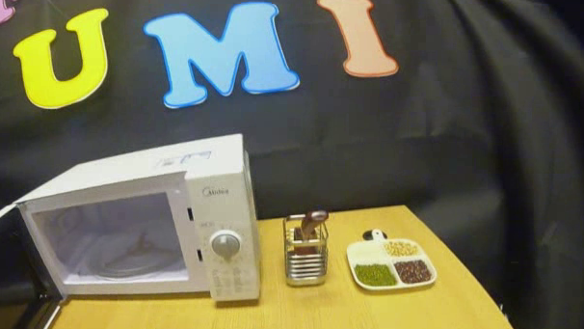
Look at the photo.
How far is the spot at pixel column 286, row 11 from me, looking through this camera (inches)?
Approx. 29.3 in

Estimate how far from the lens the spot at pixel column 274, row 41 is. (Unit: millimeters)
Approx. 752 mm

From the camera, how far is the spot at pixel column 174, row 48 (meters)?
Approx. 0.714 m

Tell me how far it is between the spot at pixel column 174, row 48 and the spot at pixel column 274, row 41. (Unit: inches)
Approx. 9.8 in

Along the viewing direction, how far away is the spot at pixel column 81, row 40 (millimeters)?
Approx. 657 mm

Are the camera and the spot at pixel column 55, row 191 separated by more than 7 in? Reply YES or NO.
YES

